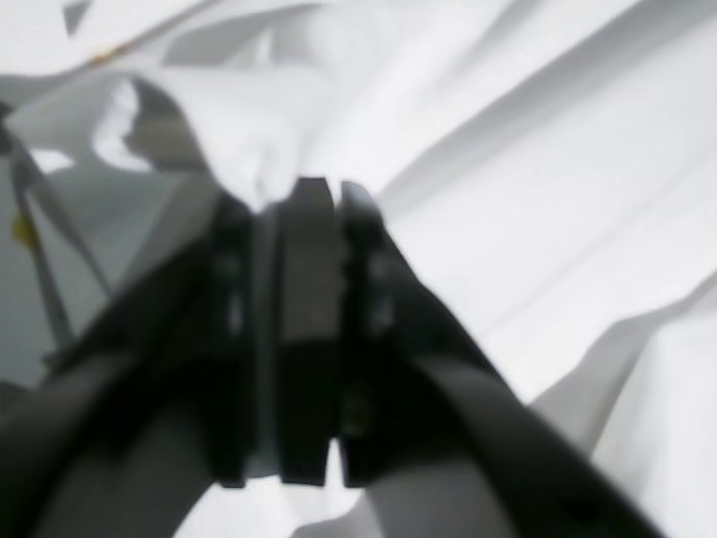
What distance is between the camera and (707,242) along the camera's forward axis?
20.9cm

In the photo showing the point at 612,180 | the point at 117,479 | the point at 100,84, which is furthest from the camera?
the point at 612,180

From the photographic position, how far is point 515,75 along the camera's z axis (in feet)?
0.58

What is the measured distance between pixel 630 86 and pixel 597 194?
0.096 feet

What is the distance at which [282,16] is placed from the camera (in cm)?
15.9

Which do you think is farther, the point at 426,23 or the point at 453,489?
the point at 426,23

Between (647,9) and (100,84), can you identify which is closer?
(100,84)

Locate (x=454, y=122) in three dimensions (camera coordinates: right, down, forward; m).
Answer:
(0.022, -0.034, 0.171)

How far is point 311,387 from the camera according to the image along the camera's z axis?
95 millimetres

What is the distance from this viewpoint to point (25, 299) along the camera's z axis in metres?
0.15

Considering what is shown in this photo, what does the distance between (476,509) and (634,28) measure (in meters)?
0.16

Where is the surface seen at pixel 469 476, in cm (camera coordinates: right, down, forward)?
(1.1, 2.0, 7.1)

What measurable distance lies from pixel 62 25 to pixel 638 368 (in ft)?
0.55

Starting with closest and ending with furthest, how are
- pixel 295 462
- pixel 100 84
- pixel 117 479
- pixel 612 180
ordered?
pixel 117 479
pixel 295 462
pixel 100 84
pixel 612 180

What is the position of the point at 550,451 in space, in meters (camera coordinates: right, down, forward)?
(0.019, 0.018, 0.072)

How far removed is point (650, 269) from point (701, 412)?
0.148 feet

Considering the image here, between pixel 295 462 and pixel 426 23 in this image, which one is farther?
pixel 426 23

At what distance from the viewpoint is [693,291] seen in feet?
0.68

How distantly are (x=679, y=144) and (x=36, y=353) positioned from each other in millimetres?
172

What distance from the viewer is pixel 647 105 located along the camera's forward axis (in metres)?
0.20

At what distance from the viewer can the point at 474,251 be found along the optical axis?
0.575 ft

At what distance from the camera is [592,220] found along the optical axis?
0.19 metres

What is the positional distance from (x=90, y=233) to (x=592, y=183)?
0.12 metres
